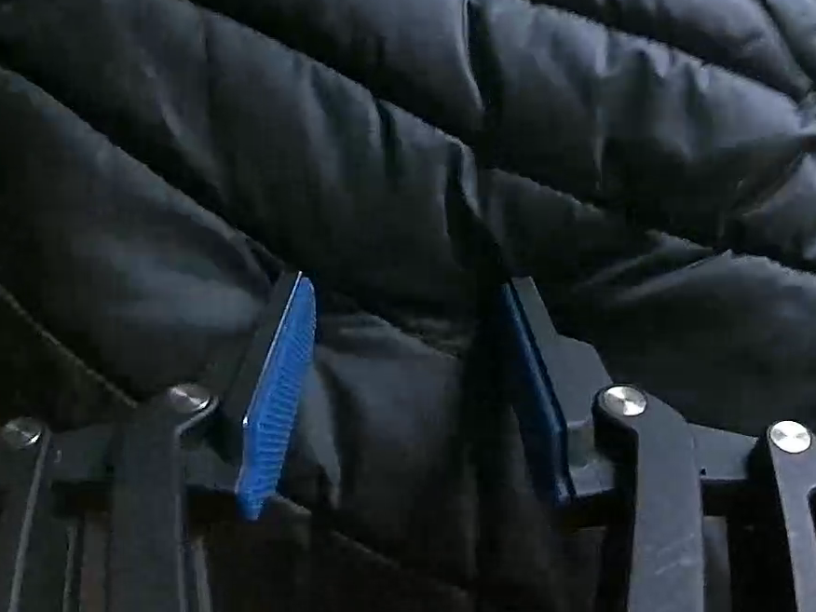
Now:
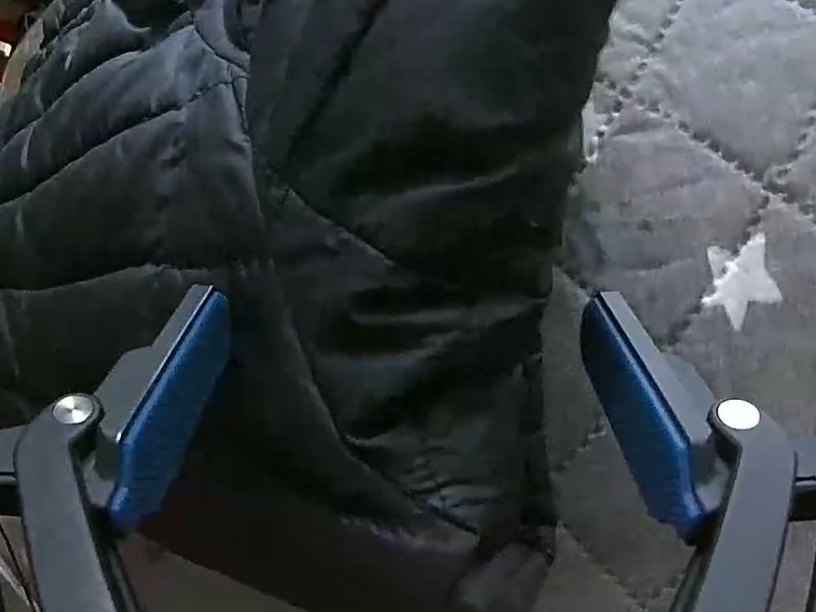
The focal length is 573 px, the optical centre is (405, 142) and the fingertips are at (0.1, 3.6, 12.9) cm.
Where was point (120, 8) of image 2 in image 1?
[761, 13]
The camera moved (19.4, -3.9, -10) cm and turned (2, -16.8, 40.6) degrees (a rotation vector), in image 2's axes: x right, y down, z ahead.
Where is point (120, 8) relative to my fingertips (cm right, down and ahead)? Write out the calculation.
In image 1: (761, 13)
Lens distortion: too large to triangulate
Depth ≈ 18.7 cm
Right of the camera ≈ -10.4 cm
Down from the camera ≈ -4.9 cm
From the fingertips = (right, down, depth) - fingertips = (-10.4, -4.9, 18.7) - (0.1, 3.6, 12.9) = (-10.5, -8.5, 5.8) cm
Between the fingers? no
